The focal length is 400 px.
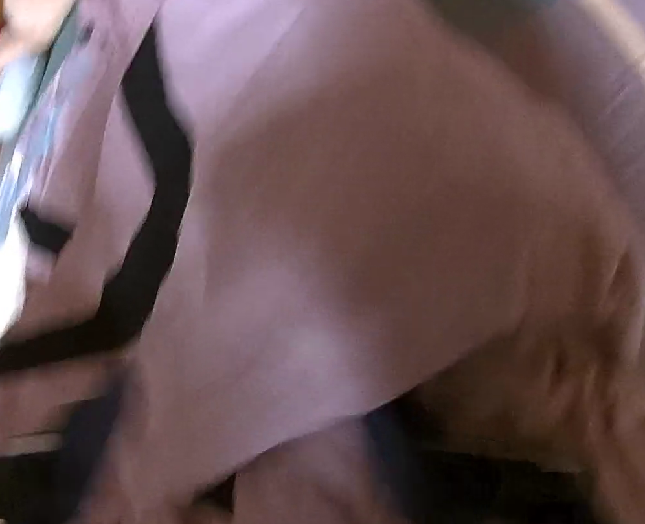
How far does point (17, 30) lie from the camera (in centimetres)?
66.6

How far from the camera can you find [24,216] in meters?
0.412

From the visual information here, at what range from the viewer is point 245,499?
14.7cm

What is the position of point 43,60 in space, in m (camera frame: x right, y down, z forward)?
(-0.654, -0.508, 0.710)

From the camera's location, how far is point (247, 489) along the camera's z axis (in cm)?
14.8

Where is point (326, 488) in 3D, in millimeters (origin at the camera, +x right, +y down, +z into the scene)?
(5, 82, 131)

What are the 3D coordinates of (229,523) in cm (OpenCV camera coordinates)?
(-3.7, 12.0, 15.2)

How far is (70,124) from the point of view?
34.8 centimetres

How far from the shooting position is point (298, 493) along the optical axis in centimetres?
13.6

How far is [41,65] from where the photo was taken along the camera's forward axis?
0.704 metres

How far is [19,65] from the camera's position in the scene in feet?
2.183

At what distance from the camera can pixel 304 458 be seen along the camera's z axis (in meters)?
0.140
